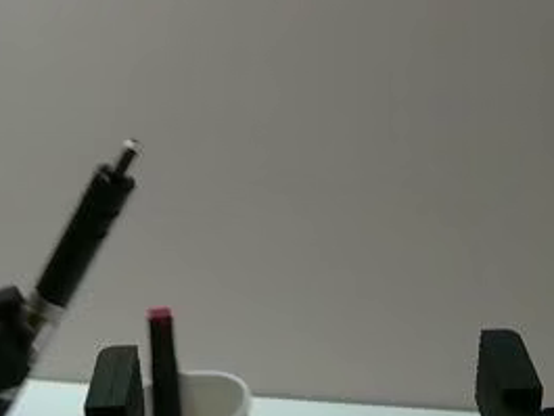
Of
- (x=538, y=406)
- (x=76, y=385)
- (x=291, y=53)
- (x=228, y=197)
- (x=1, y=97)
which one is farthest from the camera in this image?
(x=76, y=385)

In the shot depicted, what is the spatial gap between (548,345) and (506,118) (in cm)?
14.9

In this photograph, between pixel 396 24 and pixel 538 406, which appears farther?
pixel 396 24

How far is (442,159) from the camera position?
520 millimetres

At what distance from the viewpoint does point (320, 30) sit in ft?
1.74

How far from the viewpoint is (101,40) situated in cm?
61.7

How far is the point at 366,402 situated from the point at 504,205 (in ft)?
0.61

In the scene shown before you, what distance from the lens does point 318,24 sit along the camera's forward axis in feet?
1.74

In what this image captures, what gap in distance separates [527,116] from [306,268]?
0.20 meters

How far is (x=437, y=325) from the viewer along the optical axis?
22.07 inches

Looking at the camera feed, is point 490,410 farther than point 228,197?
No

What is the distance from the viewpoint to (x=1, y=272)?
0.75 meters

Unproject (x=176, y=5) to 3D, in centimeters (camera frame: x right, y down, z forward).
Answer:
(-7.1, -14.4, 57.6)

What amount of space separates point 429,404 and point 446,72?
9.22 inches

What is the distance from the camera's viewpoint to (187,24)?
0.58 metres

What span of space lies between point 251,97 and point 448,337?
0.690ft

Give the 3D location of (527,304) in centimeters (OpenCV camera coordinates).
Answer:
(15.8, 6.0, 52.5)

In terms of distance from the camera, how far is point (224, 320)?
648 mm

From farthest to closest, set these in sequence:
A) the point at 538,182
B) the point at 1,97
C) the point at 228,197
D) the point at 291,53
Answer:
the point at 1,97 → the point at 228,197 → the point at 291,53 → the point at 538,182

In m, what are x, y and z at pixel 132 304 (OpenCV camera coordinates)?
(-0.118, 0.077, 0.689)

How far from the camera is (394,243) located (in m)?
0.56

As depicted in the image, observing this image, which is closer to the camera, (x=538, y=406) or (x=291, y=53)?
(x=538, y=406)

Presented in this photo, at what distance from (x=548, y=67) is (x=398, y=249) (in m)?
0.16
